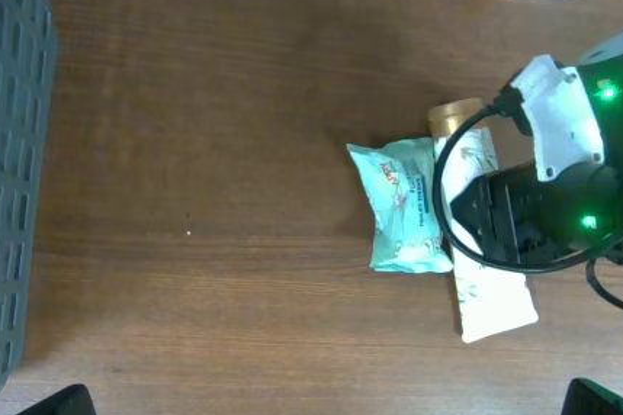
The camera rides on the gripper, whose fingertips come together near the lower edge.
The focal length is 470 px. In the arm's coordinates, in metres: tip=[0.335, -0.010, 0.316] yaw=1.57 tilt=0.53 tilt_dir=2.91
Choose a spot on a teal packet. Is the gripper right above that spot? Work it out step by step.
Teal packet: at (394, 167)
Where the gripper would land: (282, 300)
Gap right in the image ≈ 0.091 m
Gap up in the image ≈ 0.115 m
Image right, in the arm's axes = (cos(yaw), sin(yaw)) = (cos(1.57), sin(1.57)) = (0.001, 1.000)
Image up, in the arm's axes = (-sin(yaw), cos(yaw)) = (-1.000, 0.001)
Move = gap right * image right + gap up * image up = 0.091 * (0.001, 1.000) + 0.115 * (-1.000, 0.001) = (-0.115, 0.091) m
New position = tip + move = (0.335, -0.010) + (-0.115, 0.091) = (0.220, 0.081) m
Distance to move = sqrt((-0.115)^2 + 0.091^2) = 0.147 m
Lined up (within 0.02 m)? 0.147 >= 0.02, so no
